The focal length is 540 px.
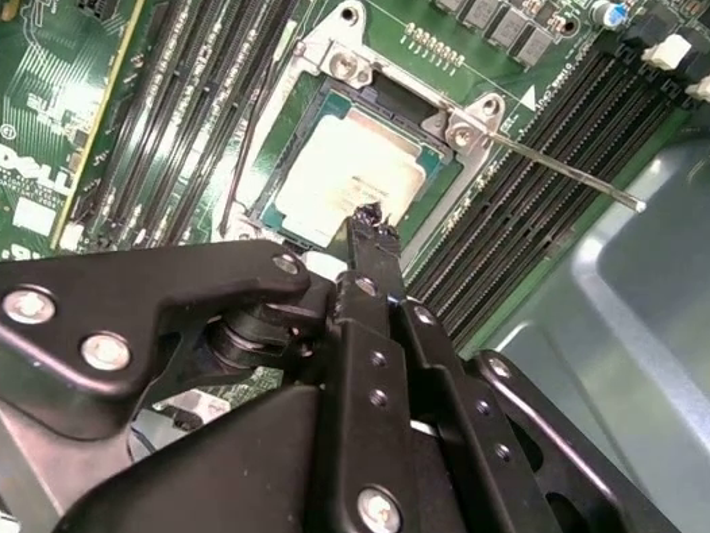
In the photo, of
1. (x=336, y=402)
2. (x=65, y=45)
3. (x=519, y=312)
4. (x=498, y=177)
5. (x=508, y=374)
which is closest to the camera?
(x=336, y=402)

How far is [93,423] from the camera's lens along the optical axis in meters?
0.064

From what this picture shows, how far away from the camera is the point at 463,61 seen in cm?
17.5

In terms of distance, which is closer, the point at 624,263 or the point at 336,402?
the point at 336,402

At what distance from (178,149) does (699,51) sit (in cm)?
16.6

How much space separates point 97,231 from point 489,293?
5.95 inches

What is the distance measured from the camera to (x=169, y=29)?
160mm

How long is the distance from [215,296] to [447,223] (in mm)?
128

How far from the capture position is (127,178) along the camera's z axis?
182 millimetres

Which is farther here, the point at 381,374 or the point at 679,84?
the point at 679,84

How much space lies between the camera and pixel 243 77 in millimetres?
171

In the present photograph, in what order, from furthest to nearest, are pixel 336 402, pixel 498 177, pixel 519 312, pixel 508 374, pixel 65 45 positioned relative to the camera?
1. pixel 519 312
2. pixel 498 177
3. pixel 65 45
4. pixel 508 374
5. pixel 336 402

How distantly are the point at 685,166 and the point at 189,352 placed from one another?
7.07 inches

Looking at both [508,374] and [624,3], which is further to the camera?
[624,3]

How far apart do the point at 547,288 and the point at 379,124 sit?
97 mm

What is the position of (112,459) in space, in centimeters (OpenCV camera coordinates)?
(-3.1, 2.4, 6.5)

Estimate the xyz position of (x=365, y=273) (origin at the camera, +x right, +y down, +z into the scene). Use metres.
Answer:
(0.003, 0.002, 0.140)

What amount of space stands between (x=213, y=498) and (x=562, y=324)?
171 millimetres

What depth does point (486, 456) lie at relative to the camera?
0.083m

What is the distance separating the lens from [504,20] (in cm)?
16.4

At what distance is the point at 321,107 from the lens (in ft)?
0.571

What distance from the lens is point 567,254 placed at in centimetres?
21.5

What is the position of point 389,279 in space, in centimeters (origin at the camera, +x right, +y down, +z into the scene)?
(0.9, 0.4, 14.3)
